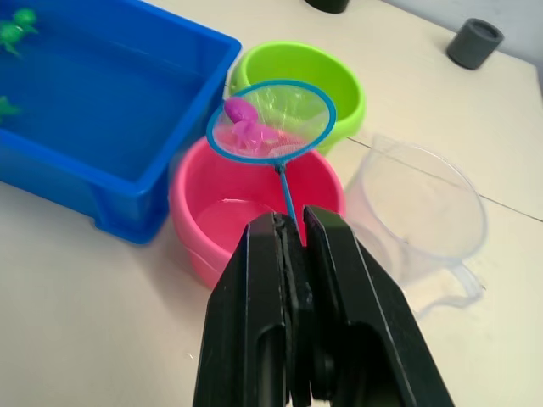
**Tell me if the pink bucket at [213, 222] is beyond 100 mm from the camera. Reply YES or NO.**
YES

**The spot at pixel [185, 284] or the spot at pixel [320, 105]: which one is farther away from the camera?**
the spot at pixel [185, 284]

**Please report how much more distance separates the camera from the spot at pixel [120, 267] than from the spot at pixel [333, 298].**
approximately 197 mm

**Which is the more faraway one, the pink fish at [239, 126] or the spot at pixel [246, 82]?**
the spot at pixel [246, 82]

